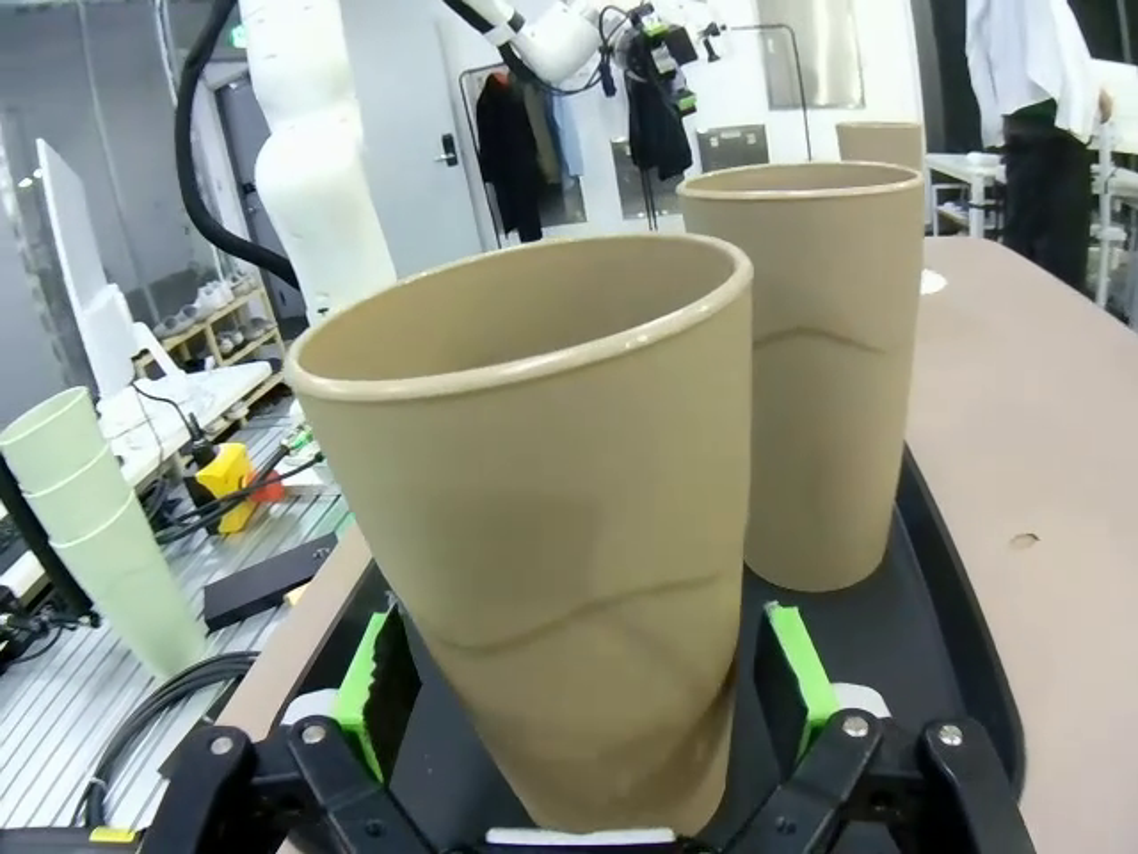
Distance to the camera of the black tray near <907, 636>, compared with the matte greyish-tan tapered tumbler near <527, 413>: farther.
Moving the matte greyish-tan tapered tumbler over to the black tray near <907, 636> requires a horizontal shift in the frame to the right.
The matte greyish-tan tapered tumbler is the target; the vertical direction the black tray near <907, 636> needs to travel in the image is up.
